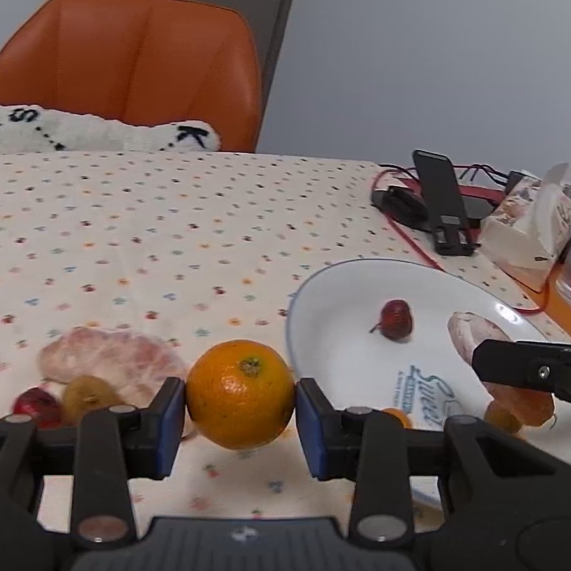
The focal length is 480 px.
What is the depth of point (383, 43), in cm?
123.6
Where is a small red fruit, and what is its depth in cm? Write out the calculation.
Position in the image: (395, 323)
Edges: (388, 338), (401, 300)
Apparent size = √((401 - 388)² + (338 - 300)²) = 40 px
Actual size ≈ 2.7 cm
Distance from the camera = focal length × actual size / apparent size = 480 × 2.7 / 40 = 32.4 cm
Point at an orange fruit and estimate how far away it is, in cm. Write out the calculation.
Position in the image: (239, 384)
Edges: (240, 340), (240, 449)
Apparent size = 449 - 340 = 109 px
Actual size ≈ 3.5 cm
Distance from the camera = focal length × actual size / apparent size = 480 × 3.5 / 109 = 15.4 cm
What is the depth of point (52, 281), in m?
0.293
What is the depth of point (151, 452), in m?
0.100
